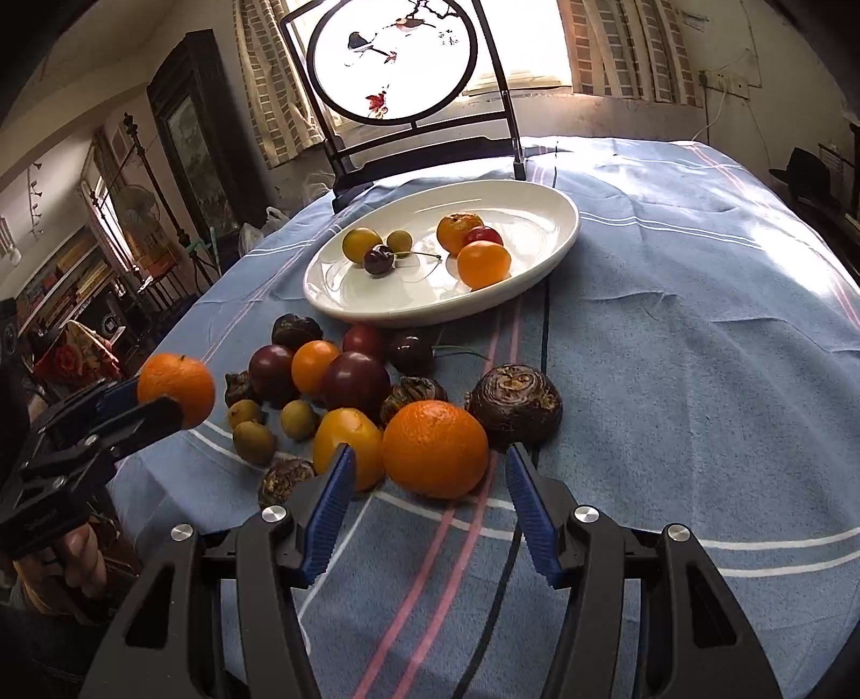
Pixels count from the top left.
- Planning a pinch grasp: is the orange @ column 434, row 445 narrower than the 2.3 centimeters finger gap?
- nope
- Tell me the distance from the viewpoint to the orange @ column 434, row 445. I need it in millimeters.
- 121 millimeters.
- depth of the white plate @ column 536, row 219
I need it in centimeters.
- Roughly 28.4 centimeters from the viewpoint.
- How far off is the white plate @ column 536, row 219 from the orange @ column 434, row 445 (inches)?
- I get 10.0 inches.
